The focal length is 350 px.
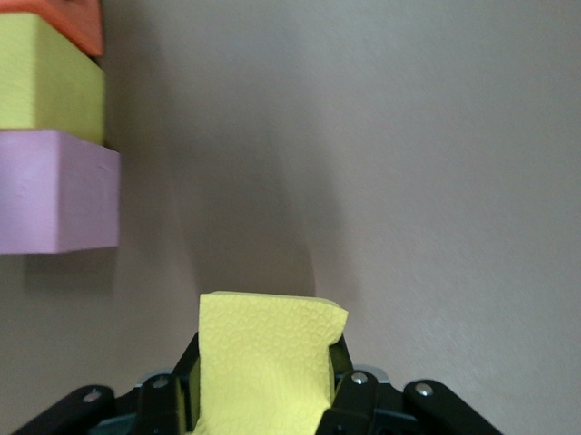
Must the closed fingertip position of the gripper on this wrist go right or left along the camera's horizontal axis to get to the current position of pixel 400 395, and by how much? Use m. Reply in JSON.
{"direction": "right", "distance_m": 0.045}

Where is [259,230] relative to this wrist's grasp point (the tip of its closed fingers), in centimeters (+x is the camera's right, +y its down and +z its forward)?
(-1.0, -5.2, 5.5)

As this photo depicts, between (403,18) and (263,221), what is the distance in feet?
0.491

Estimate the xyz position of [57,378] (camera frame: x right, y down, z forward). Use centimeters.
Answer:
(-15.8, 10.7, 23.4)

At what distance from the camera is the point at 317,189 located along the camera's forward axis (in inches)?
8.43

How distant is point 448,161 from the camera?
0.669ft

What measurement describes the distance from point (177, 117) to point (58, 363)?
184 millimetres

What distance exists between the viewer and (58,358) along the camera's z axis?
23.4 centimetres

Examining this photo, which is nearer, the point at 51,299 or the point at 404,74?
the point at 404,74

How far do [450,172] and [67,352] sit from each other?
271mm

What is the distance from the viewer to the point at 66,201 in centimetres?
18.0

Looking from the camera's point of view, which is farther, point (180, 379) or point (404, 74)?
point (404, 74)

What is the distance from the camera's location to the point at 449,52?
0.206 m

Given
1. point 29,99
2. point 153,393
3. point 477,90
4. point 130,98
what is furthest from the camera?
point 130,98

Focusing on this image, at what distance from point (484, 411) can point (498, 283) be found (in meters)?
0.073

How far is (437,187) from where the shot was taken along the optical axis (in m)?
0.204

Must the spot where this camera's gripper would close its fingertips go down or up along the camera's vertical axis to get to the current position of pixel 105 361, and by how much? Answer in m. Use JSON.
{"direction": "down", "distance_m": 0.034}

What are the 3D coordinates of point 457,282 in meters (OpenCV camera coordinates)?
(0.095, 0.037, 0.201)

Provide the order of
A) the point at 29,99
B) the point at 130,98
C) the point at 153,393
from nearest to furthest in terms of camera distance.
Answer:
the point at 153,393 < the point at 29,99 < the point at 130,98

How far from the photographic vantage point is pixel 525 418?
19.4 centimetres

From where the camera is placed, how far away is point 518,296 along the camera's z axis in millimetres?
196

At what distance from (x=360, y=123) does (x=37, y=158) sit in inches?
6.88

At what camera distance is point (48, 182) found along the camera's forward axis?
0.568ft

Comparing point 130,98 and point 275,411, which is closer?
point 275,411

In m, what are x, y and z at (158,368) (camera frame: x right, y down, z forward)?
(-0.086, 0.096, 0.223)

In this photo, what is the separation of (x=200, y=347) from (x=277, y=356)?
0.031m

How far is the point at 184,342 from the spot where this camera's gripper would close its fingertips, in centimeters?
8.4
